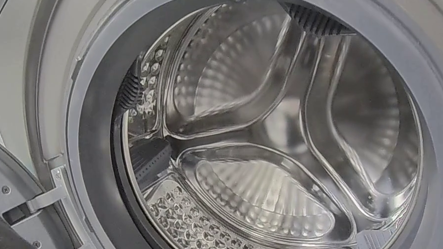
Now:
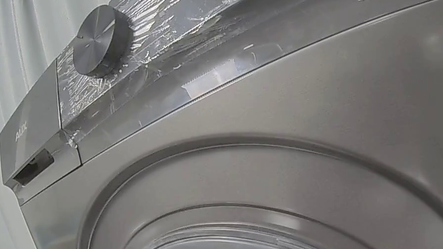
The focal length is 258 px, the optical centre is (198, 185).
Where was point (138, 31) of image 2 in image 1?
out of view
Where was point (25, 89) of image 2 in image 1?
hidden
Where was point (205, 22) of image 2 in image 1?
out of view
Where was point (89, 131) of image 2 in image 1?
out of view
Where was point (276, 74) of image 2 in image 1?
out of view
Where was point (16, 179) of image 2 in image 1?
out of view
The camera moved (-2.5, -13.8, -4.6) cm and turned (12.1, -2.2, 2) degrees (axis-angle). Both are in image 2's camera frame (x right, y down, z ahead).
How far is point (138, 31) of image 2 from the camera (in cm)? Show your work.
In image 1: out of view, so can't triangulate
Depth by eye ≈ 17.5 cm
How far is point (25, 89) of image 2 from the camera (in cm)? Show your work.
In image 1: hidden, so can't triangulate
Depth by eye ≈ 109.7 cm
